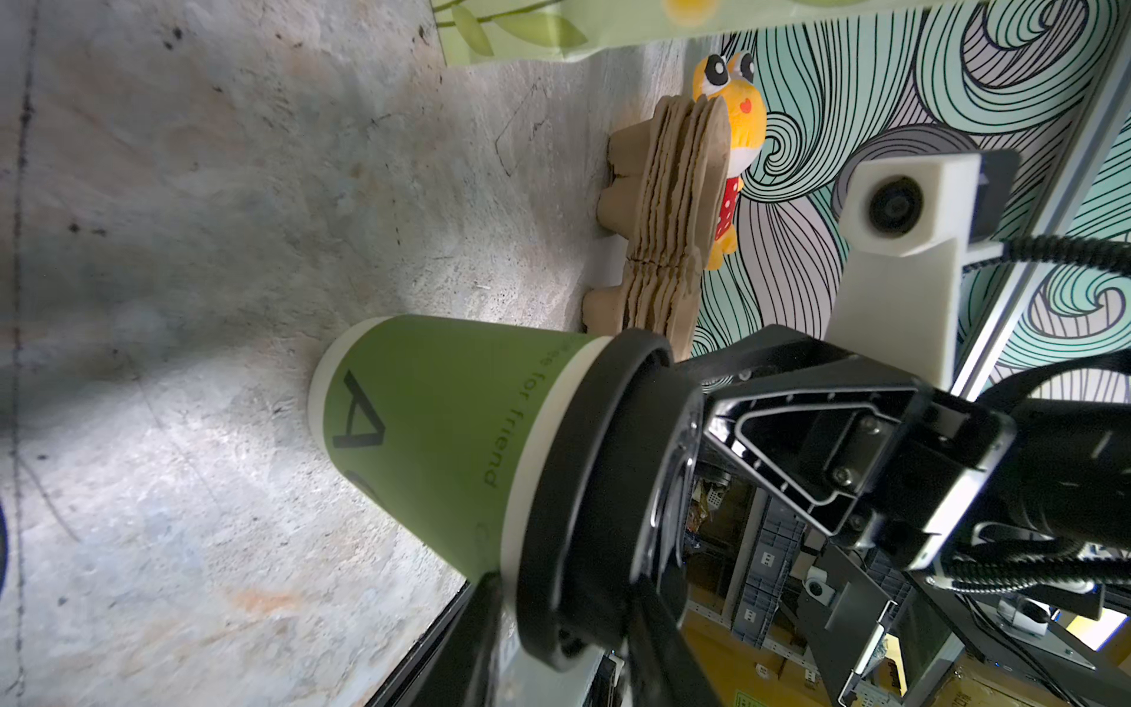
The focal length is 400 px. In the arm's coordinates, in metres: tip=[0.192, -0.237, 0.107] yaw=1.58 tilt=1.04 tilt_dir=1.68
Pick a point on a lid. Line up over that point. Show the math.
Lid: pixel (611, 489)
Going straight down, the gripper lands at: (458, 541)
Error right in the image: about 0.006 m
Error up in the image: about 0.028 m
Image right, in the arm's axes = (cos(yaw), sin(yaw)) = (cos(1.58), sin(1.58)) = (-0.009, 1.000)
Image up, in the arm's axes = (-sin(yaw), cos(yaw)) = (-1.000, -0.009)
Move = error right * image right + error up * image up = 0.006 * (-0.009, 1.000) + 0.028 * (-1.000, -0.009) = (-0.028, 0.006) m
New position = tip + move = (0.192, -0.237) + (-0.028, 0.006) = (0.164, -0.231) m
Distance to move = sqrt((-0.028)^2 + 0.006^2) = 0.029 m
Already lined up (within 0.02 m)? 0.029 >= 0.02, so no
